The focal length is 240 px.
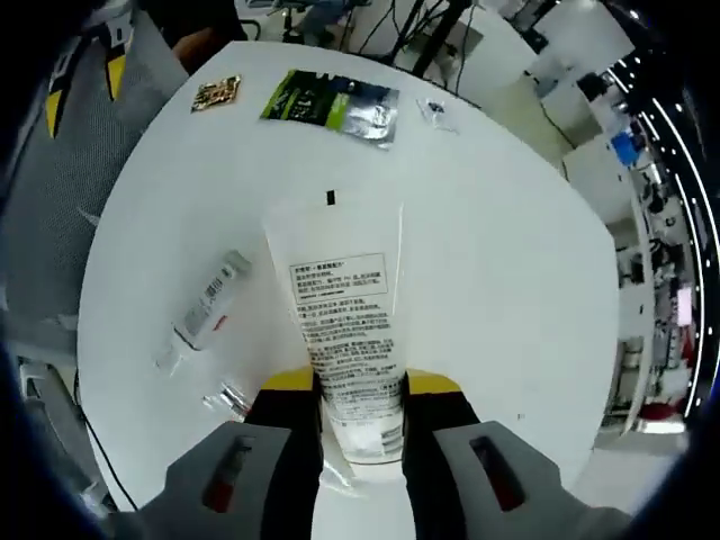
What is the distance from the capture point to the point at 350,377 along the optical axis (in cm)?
9.7

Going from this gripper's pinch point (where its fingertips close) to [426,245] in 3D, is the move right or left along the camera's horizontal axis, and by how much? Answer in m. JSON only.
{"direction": "right", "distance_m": 0.056}

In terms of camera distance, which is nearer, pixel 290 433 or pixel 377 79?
pixel 290 433

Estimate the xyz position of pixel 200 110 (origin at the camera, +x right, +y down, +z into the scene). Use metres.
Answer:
(-0.206, -0.197, 0.202)

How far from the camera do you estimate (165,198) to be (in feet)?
0.589

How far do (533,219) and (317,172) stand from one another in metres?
0.331

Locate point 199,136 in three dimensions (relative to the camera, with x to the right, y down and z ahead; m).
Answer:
(-0.189, -0.150, 0.198)

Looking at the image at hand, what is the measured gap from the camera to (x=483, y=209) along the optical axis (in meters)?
0.274

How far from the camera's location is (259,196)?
0.207 m

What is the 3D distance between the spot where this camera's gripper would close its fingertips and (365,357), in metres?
0.037

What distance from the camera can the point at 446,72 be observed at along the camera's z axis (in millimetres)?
1313

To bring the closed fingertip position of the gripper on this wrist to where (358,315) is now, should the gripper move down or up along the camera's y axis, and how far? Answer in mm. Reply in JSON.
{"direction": "up", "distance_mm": 35}

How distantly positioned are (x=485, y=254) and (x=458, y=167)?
0.394ft

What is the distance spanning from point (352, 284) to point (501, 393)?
0.279 metres

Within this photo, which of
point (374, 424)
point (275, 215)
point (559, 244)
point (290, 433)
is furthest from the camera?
point (559, 244)

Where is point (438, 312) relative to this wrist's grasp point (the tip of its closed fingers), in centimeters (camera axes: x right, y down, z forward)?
(6.6, -0.8, 10.4)

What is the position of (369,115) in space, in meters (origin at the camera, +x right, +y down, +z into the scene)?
(0.009, -0.187, 0.254)

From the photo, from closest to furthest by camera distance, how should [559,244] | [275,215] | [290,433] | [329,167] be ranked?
[290,433] < [275,215] < [329,167] < [559,244]

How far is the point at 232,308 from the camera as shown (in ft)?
0.602

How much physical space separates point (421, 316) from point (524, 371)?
0.641 feet

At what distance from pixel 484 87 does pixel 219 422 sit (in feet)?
7.184

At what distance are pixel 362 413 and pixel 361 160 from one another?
23.3 cm

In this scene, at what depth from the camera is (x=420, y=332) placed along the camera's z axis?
222mm

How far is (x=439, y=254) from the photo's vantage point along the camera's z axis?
24.4 cm

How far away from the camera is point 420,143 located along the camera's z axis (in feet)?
0.876

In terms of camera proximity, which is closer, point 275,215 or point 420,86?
point 275,215

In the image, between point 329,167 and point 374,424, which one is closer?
point 374,424
